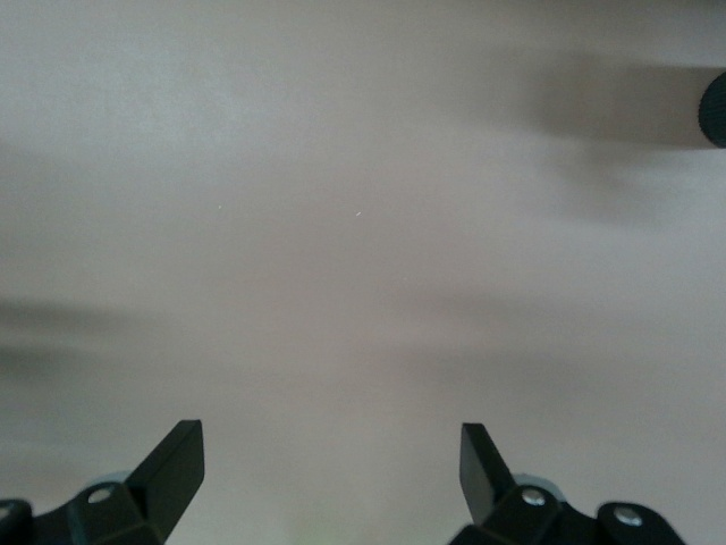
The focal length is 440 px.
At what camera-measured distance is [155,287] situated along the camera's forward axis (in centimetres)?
56.0

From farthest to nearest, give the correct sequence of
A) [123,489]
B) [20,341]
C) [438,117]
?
[20,341] → [438,117] → [123,489]

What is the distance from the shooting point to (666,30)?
520 millimetres

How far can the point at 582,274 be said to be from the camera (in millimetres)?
577

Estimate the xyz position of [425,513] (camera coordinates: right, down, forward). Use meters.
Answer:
(0.088, 0.352, 0.642)

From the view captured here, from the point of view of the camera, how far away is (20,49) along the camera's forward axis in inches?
19.64

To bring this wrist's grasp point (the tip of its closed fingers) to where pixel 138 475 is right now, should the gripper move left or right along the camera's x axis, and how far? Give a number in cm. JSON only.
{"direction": "left", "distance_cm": 5.0}

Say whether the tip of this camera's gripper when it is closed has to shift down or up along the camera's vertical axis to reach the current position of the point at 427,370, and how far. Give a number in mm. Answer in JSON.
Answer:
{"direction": "down", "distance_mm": 71}

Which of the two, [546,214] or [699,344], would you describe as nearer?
[546,214]

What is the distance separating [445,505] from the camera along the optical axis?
2.101 ft

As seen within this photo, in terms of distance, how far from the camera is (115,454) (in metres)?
0.605

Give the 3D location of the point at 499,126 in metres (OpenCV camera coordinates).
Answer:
(0.164, -0.181, 0.535)

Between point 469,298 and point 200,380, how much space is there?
375 mm

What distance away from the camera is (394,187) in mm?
546

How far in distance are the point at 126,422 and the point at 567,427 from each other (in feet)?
2.022

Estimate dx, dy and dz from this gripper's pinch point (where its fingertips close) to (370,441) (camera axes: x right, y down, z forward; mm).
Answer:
(17, 174, 451)

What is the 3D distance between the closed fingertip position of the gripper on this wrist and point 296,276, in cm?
41.1

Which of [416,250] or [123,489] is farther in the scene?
[416,250]

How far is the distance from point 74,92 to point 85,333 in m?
0.297

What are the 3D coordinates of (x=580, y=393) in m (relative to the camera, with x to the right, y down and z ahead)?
(0.300, 0.167, 0.612)

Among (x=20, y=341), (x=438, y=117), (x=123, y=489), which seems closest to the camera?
(x=123, y=489)

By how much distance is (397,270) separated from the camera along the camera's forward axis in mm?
567

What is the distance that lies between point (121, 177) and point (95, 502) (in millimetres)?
517

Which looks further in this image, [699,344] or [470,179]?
[699,344]

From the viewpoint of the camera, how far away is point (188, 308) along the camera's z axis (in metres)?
0.567

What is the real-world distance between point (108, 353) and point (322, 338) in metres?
0.284

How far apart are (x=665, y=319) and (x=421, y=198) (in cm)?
37.6
